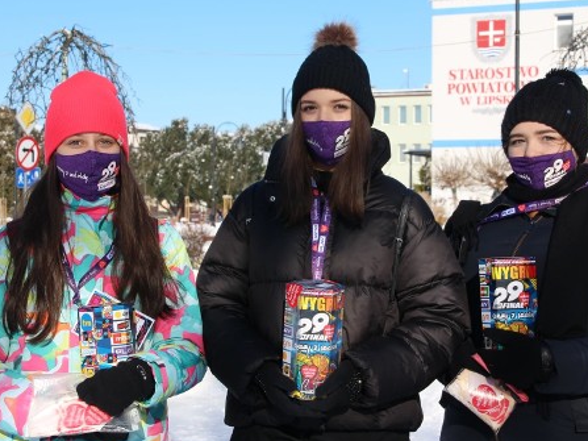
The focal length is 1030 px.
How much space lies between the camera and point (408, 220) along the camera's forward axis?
3193mm

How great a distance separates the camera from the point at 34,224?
309 cm

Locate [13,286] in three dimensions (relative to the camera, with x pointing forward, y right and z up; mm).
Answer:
(3002, -809, -190)

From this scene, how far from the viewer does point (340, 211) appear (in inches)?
126

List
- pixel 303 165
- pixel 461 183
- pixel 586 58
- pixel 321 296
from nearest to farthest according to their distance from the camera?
pixel 321 296 < pixel 303 165 < pixel 586 58 < pixel 461 183

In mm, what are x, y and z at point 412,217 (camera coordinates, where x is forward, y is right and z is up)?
(3196, 369, 8)

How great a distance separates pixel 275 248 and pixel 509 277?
73 centimetres

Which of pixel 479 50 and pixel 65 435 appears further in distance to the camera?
pixel 479 50

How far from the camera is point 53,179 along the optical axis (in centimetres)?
317

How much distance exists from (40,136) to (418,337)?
16.5 metres

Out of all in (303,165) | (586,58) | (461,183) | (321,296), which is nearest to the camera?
(321,296)

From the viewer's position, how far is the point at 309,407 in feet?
9.33

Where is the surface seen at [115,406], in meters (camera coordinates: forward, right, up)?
(2.78, -0.48, -0.50)

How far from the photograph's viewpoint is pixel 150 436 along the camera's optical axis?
3.06 meters

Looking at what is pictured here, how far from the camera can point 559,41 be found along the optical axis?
186 ft

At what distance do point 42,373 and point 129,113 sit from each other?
11543 mm

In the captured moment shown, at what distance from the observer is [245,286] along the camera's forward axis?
332cm

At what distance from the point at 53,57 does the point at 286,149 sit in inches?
445

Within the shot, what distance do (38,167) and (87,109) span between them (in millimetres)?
15895

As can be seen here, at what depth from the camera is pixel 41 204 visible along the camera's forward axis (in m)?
3.14

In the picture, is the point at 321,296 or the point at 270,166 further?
the point at 270,166

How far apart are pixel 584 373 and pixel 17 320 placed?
1648 mm

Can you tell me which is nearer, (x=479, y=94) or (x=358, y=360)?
(x=358, y=360)
